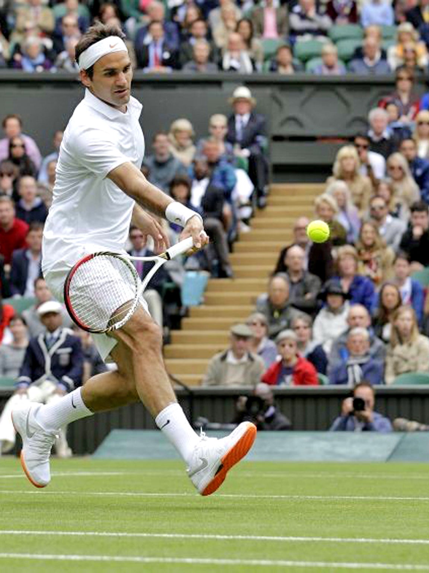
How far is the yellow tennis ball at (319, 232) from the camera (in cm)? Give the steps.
Opposite edges: (305, 231), (330, 231)
Physical size ≈ 15.9 cm
Size in pixels = 330 − 305 = 25 px
Focal length ≈ 1730 px
Depth = focal length × physical size / size in pixels = 1730 × 15.9 / 25 = 1100.3 cm
